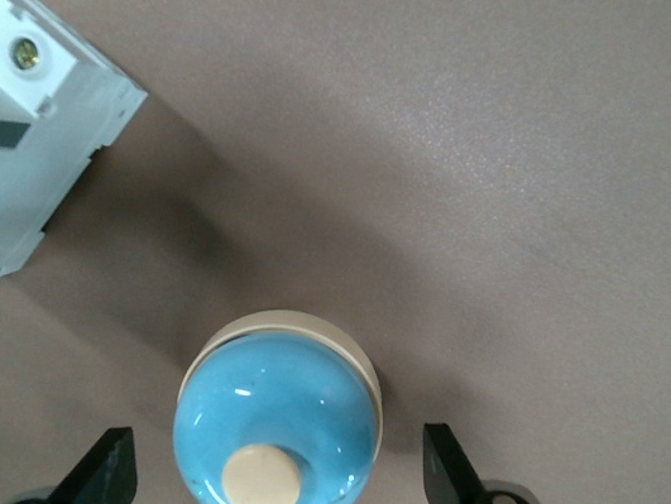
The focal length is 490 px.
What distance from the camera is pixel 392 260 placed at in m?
0.148

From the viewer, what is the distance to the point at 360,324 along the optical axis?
6.00 inches

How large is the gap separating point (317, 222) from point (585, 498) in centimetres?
12.4

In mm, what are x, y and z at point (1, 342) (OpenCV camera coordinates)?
(-112, 31, 157)

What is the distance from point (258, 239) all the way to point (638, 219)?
0.364ft

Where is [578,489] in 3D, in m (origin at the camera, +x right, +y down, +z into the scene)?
(0.078, 0.077, 0.160)

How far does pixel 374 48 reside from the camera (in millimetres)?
137

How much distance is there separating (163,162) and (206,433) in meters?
0.079

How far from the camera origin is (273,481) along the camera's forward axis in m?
0.117

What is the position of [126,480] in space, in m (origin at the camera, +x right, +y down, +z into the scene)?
(-0.061, 0.067, 0.139)

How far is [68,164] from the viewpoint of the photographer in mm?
132

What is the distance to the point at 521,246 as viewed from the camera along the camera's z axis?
0.480 ft

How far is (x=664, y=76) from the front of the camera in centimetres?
13.7

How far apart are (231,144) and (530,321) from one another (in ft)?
0.342

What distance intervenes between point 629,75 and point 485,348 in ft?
0.284

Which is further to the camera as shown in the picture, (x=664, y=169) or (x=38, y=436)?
(x=38, y=436)

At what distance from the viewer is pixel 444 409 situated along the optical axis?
0.157 m

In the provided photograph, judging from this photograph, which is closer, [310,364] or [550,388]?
[310,364]

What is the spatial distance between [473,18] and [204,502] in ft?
0.495

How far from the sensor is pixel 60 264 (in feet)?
0.498
